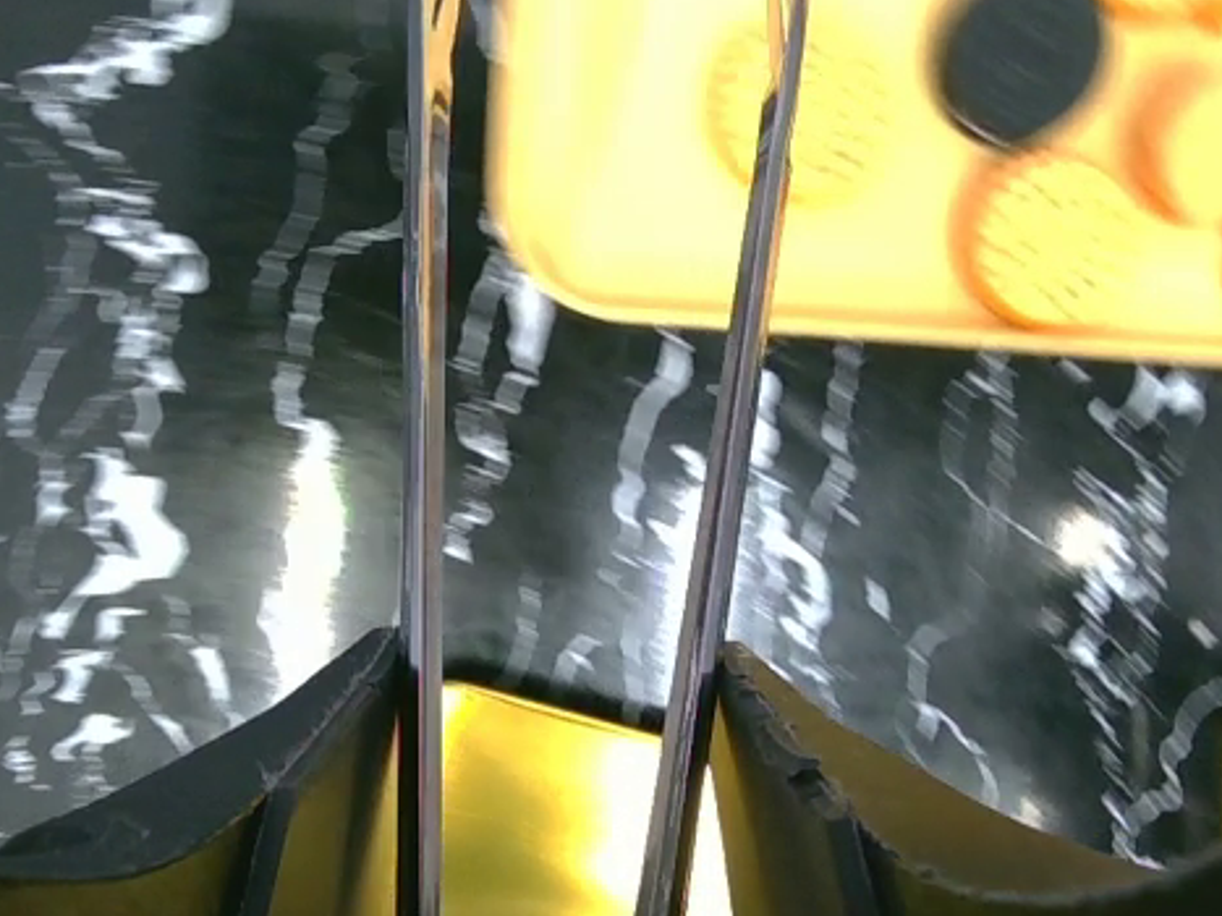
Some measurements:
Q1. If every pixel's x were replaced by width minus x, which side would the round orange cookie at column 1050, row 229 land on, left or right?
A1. Left

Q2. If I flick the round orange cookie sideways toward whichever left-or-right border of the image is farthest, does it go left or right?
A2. Left

